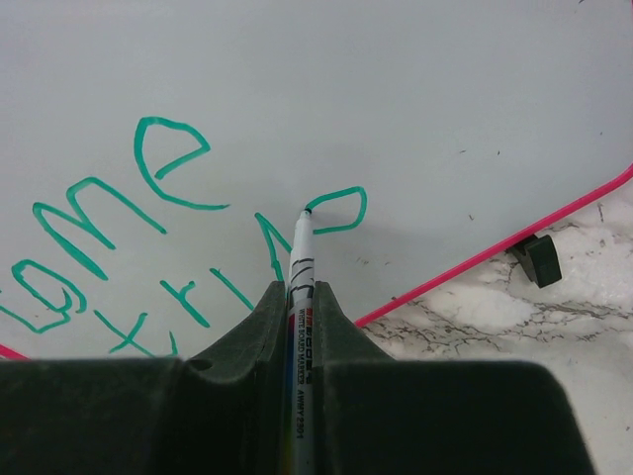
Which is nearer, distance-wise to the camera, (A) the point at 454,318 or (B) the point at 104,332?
(B) the point at 104,332

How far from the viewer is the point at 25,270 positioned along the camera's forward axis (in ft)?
0.611

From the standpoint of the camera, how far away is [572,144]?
182 millimetres

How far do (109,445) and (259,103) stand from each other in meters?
0.142

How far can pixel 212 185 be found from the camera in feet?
0.566

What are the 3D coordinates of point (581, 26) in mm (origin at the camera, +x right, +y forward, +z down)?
(104, 152, -84)

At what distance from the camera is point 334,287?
21.7cm

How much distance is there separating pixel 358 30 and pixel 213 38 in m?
0.053

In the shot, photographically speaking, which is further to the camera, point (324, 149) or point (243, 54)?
point (324, 149)

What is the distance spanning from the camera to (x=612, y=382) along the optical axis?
21.3 centimetres

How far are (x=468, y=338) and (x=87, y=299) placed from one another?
218 millimetres

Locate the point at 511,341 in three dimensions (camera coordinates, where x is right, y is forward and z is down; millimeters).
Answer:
(115, 230, 61)

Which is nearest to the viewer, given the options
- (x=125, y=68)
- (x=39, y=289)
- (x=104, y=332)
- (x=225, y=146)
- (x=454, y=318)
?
(x=125, y=68)

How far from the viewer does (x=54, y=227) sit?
6.88 inches

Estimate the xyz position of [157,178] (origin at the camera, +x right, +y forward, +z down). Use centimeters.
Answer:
(-7.0, 16.7, -2.6)

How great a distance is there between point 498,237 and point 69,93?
209mm

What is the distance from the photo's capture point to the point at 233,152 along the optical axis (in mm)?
165

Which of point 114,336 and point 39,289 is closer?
point 39,289

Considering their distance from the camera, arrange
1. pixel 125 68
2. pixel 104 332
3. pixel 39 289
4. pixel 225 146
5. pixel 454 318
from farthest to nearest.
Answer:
pixel 454 318, pixel 104 332, pixel 39 289, pixel 225 146, pixel 125 68

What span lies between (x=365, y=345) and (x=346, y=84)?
4.26 inches

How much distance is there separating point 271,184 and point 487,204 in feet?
0.357

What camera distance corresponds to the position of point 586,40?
15.5cm

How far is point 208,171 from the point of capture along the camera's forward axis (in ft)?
0.553
